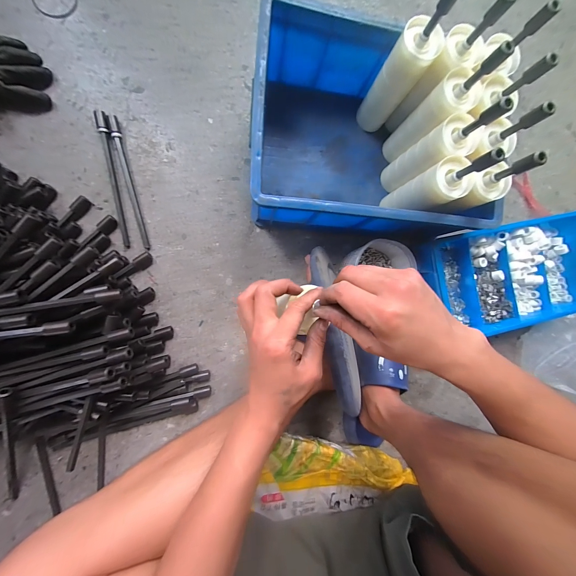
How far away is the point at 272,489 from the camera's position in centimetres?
39.4

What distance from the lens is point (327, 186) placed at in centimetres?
51.4

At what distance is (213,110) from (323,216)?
0.30m

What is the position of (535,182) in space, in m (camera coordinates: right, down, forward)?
(0.585, -0.248, 0.600)

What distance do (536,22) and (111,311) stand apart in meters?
0.71

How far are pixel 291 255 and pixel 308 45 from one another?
1.123ft

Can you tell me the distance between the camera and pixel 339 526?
37.6 centimetres

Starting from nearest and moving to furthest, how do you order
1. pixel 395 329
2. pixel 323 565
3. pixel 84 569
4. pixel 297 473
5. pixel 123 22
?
pixel 395 329, pixel 84 569, pixel 323 565, pixel 297 473, pixel 123 22

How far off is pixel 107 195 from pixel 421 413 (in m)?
0.62

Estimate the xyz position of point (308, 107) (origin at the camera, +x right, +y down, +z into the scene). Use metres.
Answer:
(0.042, -0.359, 0.506)

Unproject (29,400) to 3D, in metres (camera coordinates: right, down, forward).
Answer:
(-0.381, 0.166, 0.374)

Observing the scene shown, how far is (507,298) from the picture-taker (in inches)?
20.44

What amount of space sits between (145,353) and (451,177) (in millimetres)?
565

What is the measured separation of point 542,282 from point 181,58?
0.84 meters

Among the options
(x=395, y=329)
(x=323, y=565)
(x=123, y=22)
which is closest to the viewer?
(x=395, y=329)

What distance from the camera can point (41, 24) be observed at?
1.446 feet

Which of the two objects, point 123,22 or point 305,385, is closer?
point 305,385

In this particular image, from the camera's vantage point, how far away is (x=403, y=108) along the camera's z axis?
46.1 cm

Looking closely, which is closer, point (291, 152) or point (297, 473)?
point (297, 473)

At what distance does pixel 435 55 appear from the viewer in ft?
1.21

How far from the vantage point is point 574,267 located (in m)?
0.54

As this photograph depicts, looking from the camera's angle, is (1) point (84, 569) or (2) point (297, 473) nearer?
(1) point (84, 569)

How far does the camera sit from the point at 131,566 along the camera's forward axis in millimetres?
244
